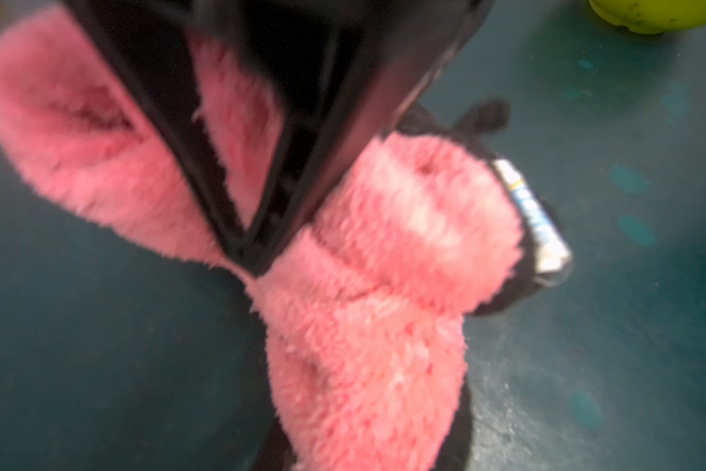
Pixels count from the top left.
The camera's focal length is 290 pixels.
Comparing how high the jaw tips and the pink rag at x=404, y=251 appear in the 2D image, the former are lower.
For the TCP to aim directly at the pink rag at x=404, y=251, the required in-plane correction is 1.2 cm right and 6.3 cm up.
